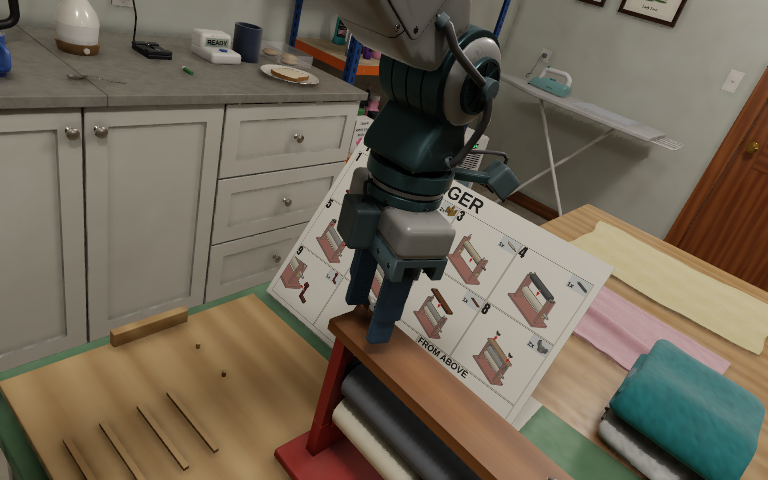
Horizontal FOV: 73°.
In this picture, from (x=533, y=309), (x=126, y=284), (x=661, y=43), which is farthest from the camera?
(x=661, y=43)

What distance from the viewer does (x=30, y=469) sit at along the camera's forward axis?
503mm

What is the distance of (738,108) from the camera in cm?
293.5

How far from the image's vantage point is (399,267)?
0.39 meters

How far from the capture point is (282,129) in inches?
69.82

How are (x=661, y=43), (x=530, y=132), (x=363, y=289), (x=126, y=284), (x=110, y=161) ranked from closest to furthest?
(x=363, y=289)
(x=110, y=161)
(x=126, y=284)
(x=661, y=43)
(x=530, y=132)

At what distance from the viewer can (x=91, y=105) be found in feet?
4.09

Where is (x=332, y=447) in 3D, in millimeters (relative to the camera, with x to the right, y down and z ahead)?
(-58, 235, 583)

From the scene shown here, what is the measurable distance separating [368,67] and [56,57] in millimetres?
1166

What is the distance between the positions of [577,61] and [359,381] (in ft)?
11.44

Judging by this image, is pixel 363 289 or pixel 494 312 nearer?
pixel 363 289

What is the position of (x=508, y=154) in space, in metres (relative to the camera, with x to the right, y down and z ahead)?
(0.944, -0.649, 3.910)

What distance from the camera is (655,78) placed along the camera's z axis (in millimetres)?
3170

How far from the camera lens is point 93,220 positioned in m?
1.42

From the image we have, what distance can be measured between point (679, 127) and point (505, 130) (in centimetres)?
116.3

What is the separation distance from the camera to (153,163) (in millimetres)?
1477

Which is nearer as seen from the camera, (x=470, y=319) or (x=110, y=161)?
(x=470, y=319)

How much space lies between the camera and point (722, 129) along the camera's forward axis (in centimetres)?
300.5

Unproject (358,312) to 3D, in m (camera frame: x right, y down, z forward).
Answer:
(-0.026, 0.073, 0.516)

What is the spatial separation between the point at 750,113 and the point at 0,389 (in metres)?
3.51

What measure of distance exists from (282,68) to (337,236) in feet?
4.19

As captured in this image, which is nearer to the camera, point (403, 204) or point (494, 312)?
point (403, 204)

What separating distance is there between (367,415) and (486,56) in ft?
1.10
